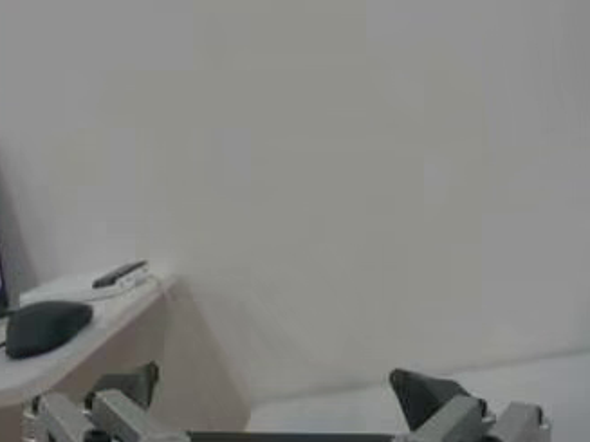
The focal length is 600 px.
the mouse actual length:
3.4 in.
distance camera to the mouse:
22.8 in.
